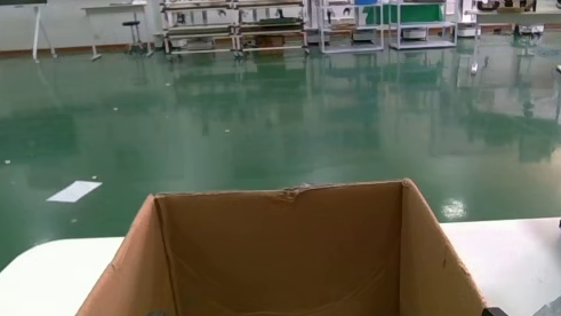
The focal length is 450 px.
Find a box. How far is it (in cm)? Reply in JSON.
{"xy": [330, 295], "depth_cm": 45.8}
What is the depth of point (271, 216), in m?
0.423
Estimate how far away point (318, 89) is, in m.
4.456
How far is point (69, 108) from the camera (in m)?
4.138
